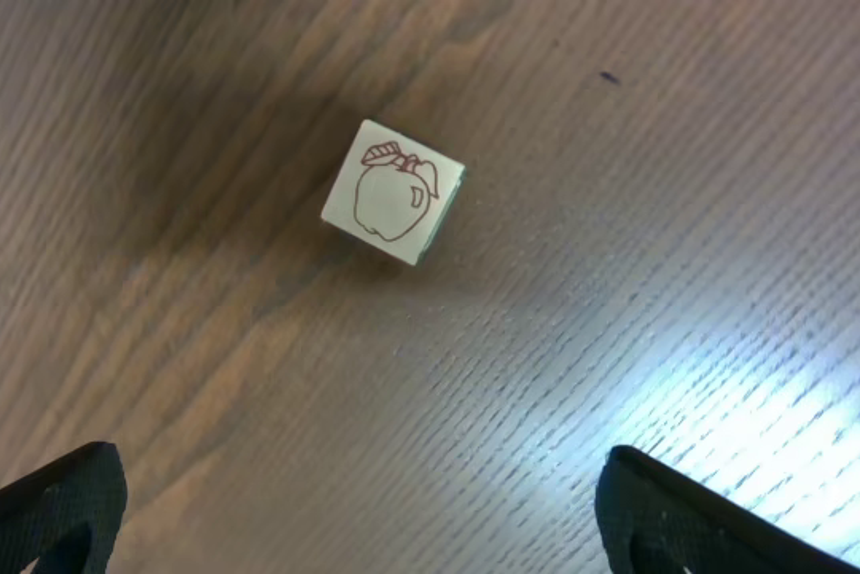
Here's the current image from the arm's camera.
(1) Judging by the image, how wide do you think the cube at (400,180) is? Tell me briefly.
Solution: Something like 0.030 meters.
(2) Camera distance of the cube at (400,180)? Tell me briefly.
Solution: Depth: 0.139 meters.
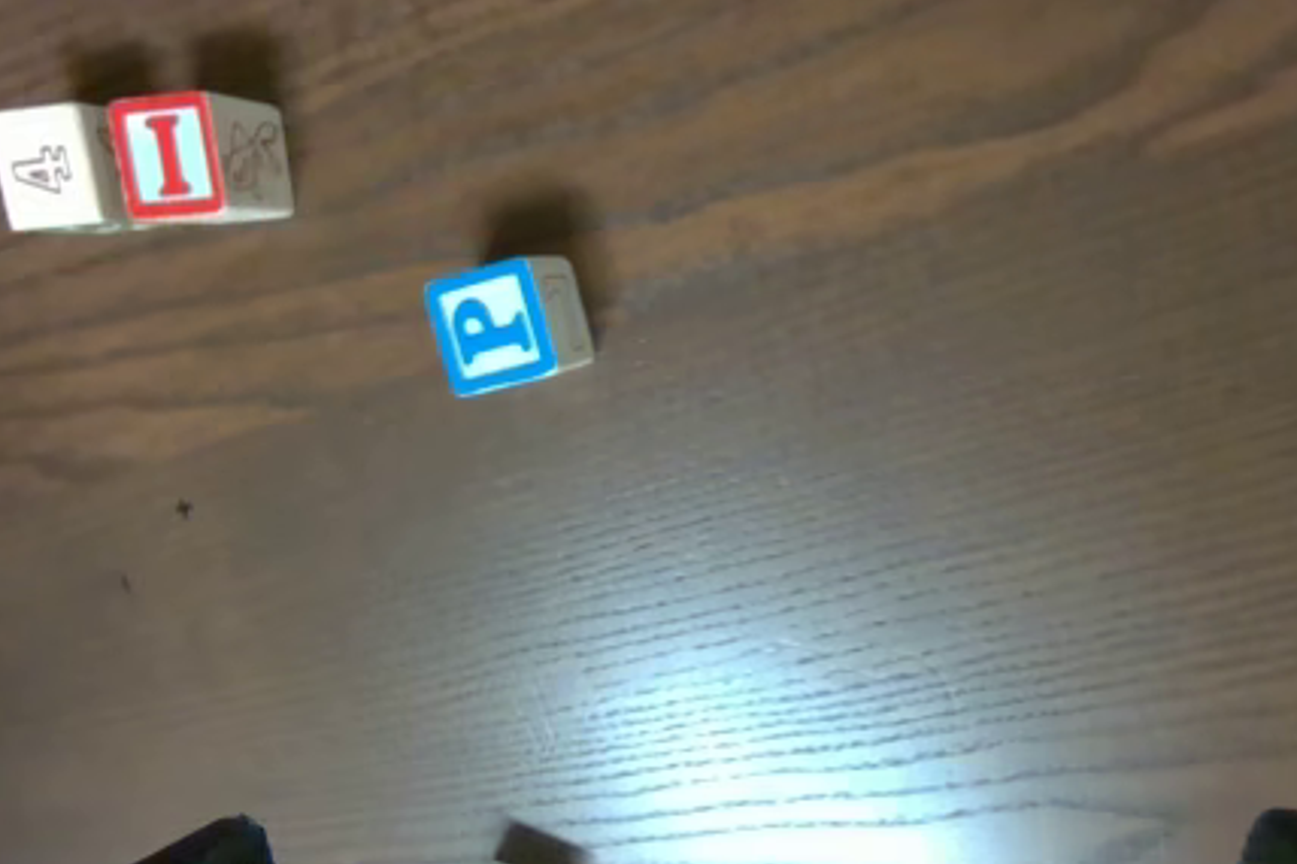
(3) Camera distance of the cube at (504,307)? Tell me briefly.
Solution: Depth: 0.245 meters.
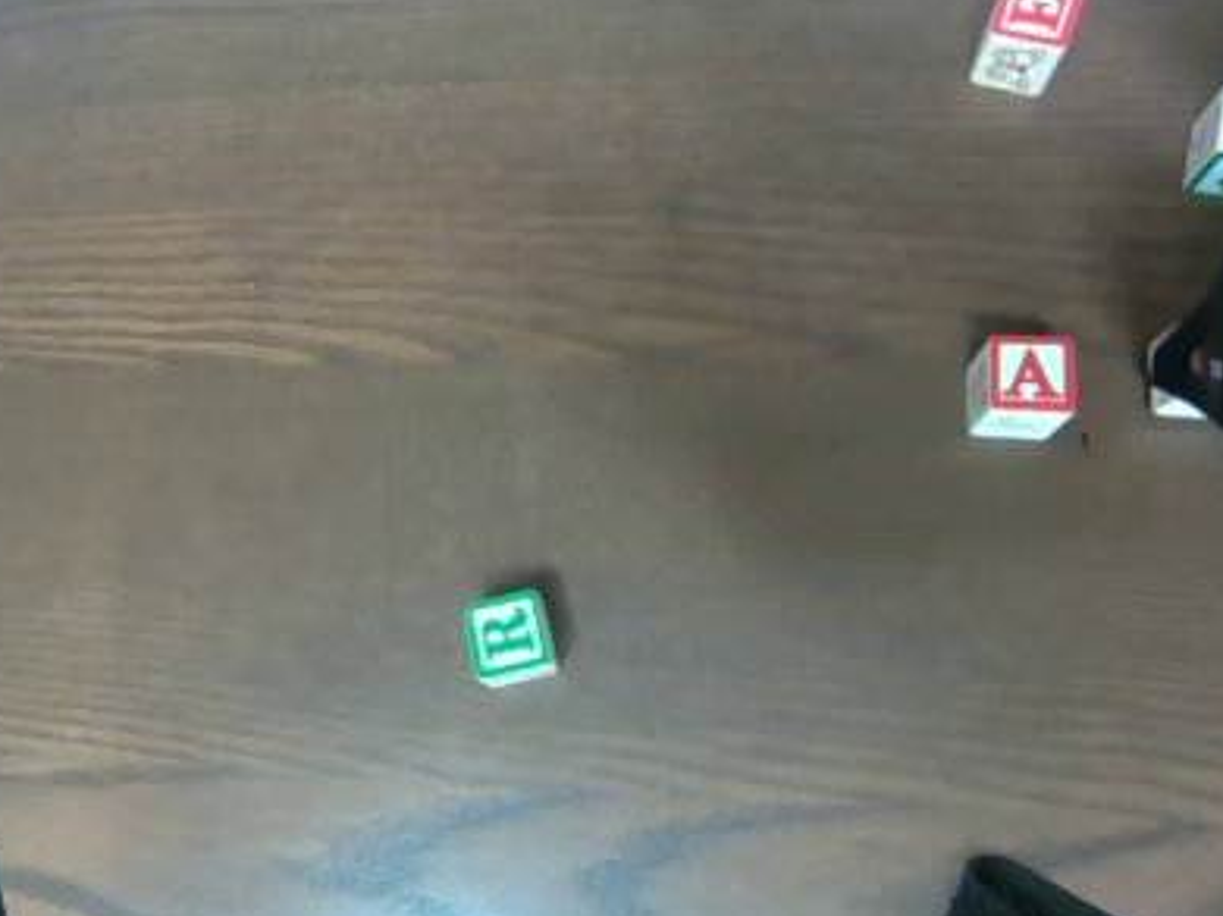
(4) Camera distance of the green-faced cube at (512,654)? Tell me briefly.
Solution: Depth: 0.386 meters.
